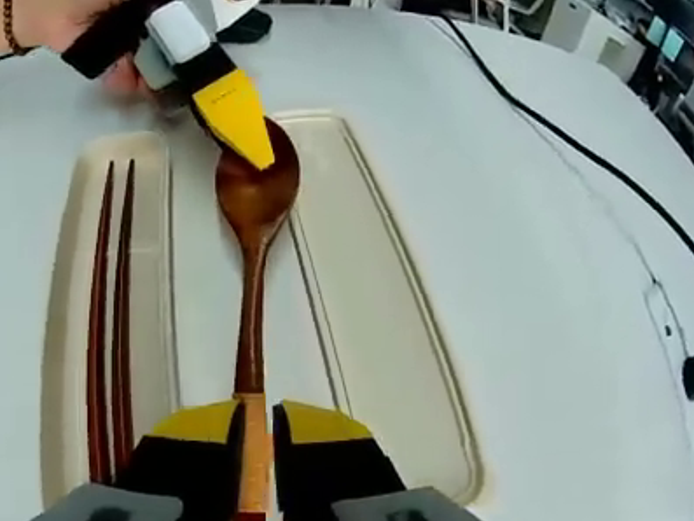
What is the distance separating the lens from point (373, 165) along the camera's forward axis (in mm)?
222

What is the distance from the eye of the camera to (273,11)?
348 mm

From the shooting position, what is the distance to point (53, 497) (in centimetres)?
8.7

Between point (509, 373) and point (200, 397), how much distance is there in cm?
14.5

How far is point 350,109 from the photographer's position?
0.256 metres

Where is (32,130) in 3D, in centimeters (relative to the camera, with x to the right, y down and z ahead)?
(-22.6, -9.6, 18.4)

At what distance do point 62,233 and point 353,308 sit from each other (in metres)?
0.152

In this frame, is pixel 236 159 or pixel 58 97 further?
pixel 58 97

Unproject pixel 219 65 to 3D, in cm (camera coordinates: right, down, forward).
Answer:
(-5.3, -8.6, 13.8)

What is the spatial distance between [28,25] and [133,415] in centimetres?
22.8

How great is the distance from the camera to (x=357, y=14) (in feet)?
1.257

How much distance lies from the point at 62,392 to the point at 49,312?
3.7cm

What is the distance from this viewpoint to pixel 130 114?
0.209m

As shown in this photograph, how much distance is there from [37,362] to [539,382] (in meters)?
0.243

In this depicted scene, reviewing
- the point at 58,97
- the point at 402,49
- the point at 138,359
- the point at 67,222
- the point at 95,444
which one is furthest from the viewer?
the point at 402,49

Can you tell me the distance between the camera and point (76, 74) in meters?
0.229

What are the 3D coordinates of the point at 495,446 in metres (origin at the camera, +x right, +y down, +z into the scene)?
(0.074, 0.085, 0.147)

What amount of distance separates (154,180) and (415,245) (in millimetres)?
149

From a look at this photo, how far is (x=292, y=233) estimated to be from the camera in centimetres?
18.4

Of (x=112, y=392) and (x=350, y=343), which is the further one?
(x=350, y=343)

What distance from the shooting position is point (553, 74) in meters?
0.437

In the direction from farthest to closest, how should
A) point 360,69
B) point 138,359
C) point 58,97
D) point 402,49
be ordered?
point 402,49 > point 360,69 > point 58,97 > point 138,359
